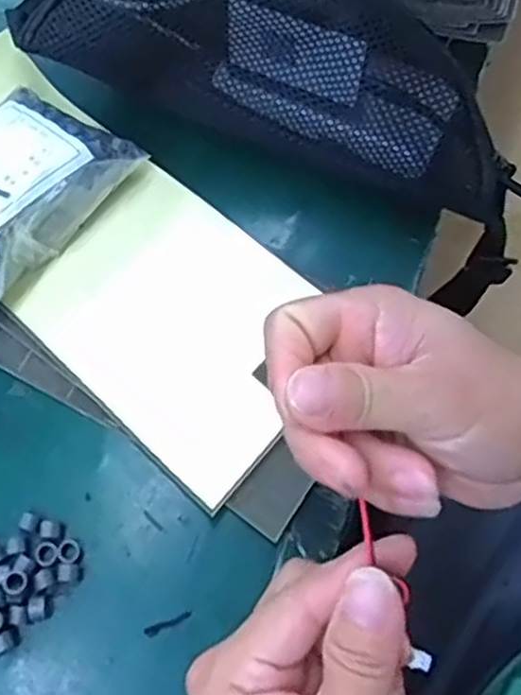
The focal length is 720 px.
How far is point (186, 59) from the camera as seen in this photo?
38.3 cm

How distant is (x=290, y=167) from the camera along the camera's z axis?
1.350ft

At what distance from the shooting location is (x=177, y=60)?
385mm

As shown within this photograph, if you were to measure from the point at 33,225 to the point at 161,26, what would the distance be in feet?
0.43

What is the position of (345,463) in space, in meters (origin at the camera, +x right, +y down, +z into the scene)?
(0.027, 0.035, 0.251)

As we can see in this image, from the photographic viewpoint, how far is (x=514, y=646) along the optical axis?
0.44 metres

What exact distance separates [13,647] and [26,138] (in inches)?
9.46

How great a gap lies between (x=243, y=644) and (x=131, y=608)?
0.328 ft

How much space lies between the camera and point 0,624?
13.03 inches

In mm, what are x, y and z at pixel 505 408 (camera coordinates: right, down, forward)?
(82, 18, 262)

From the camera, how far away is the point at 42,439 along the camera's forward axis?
1.216 ft

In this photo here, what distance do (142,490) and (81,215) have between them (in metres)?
0.15

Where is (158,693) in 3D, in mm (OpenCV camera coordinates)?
(-45, 140, 335)

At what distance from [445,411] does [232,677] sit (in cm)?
11.0

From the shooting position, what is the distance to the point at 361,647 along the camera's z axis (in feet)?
0.82

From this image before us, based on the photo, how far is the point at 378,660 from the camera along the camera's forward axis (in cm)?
24.7

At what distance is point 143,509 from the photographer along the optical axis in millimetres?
361
